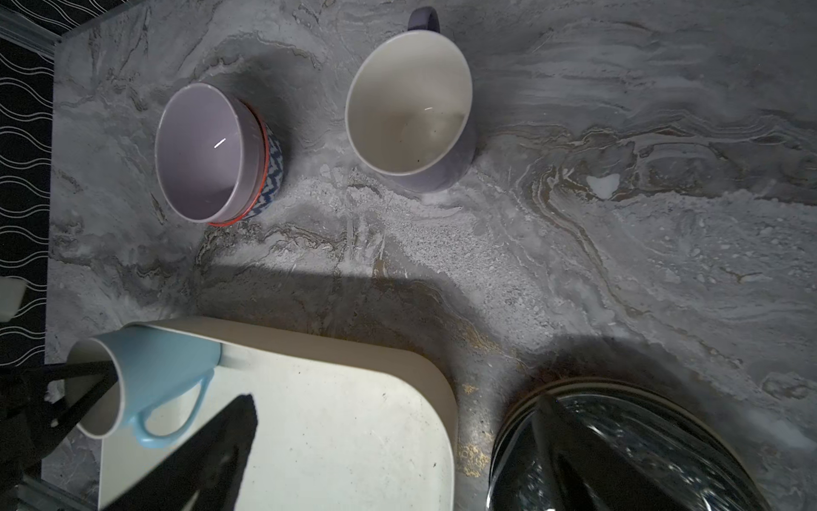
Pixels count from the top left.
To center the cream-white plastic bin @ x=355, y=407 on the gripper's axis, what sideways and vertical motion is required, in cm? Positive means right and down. [-3.5, 16.9]
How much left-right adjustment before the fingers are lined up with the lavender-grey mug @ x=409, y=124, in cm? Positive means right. 1.8
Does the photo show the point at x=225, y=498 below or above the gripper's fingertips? below
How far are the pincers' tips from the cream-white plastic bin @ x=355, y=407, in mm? 213
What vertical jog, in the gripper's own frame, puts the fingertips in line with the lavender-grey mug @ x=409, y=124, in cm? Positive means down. -6.3
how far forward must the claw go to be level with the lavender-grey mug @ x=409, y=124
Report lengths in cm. 22.7
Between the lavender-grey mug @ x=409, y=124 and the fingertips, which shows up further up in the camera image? the lavender-grey mug @ x=409, y=124
